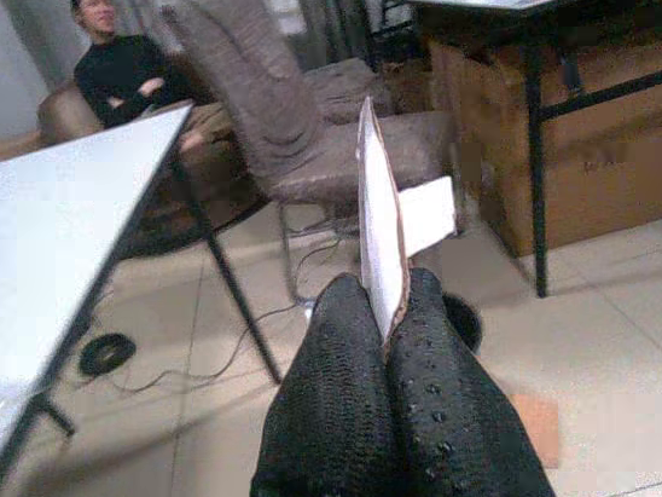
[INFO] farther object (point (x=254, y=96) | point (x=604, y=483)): point (x=254, y=96)
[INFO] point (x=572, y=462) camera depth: 90 centimeters
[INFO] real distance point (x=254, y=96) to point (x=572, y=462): 107 centimeters
